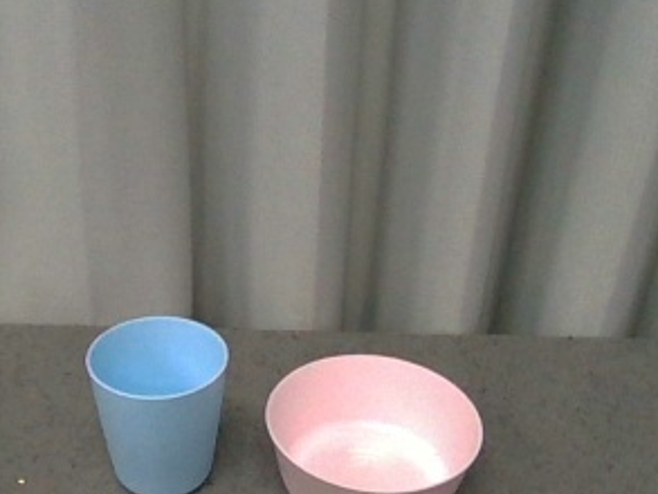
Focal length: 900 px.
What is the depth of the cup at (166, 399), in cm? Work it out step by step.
Actual span ≈ 10.4 cm
Edge pixels: (147, 316), (188, 493)
Apparent span = √((188 - 147)² + (493 - 316)²) = 182 px
Distance = focal length · actual span / apparent span = 900 · 10.4 / 182 = 51.4 cm
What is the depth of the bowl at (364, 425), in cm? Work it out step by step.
Actual span ≈ 11.5 cm
Edge pixels: (275, 443), (481, 443)
Apparent span = 481 - 275 = 206 px
Distance = focal length · actual span / apparent span = 900 · 11.5 / 206 = 50.2 cm
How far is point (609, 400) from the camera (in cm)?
58.5
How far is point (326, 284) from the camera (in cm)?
65.3
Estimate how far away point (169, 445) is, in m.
0.480
